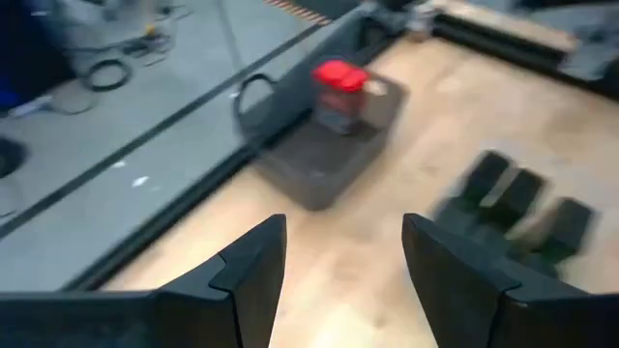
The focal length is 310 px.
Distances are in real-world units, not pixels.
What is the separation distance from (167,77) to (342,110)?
1910mm

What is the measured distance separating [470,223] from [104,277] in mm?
373

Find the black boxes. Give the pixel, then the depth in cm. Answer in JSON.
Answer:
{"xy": [517, 207], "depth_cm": 28.9}

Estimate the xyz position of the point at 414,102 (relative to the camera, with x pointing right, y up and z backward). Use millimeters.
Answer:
(167, 121, -510)

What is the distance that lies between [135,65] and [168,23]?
21.94 inches

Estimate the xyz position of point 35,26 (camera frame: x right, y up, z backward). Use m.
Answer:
(-1.530, 0.832, -1.718)

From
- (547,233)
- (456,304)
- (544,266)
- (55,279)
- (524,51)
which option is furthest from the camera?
(55,279)

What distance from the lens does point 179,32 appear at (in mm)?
2331

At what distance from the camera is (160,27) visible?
7.852 feet

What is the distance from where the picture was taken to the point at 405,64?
575 mm

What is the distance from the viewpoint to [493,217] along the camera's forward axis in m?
0.31

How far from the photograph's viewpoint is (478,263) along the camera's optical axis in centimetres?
6.7

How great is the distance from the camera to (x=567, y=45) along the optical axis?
0.58m

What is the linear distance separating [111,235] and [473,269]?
156.4 centimetres

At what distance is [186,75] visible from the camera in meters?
2.00

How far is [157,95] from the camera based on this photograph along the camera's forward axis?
189.1 centimetres

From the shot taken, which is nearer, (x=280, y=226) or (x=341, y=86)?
(x=280, y=226)

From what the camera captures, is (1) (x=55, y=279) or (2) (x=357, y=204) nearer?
(2) (x=357, y=204)
